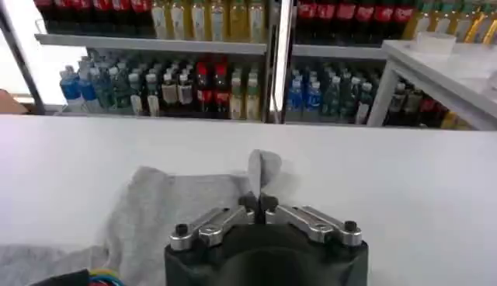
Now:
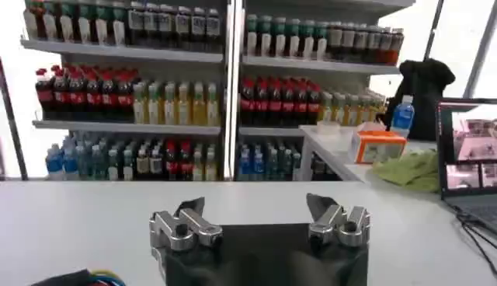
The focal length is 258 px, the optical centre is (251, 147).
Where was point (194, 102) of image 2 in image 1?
[232, 7]
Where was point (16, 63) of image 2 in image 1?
out of view
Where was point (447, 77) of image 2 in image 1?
out of view
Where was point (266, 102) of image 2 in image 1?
[333, 7]
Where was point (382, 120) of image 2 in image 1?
out of view
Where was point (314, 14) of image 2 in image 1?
out of view
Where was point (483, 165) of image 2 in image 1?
out of view
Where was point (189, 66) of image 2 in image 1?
out of view
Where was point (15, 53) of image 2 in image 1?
out of view
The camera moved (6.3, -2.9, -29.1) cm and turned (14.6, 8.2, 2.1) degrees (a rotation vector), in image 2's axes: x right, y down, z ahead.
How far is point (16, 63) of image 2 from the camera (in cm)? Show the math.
In image 1: out of view, so can't triangulate
Estimated depth ≈ 169.8 cm
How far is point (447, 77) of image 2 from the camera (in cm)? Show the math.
In image 1: out of view, so can't triangulate
Estimated depth ≈ 121.5 cm
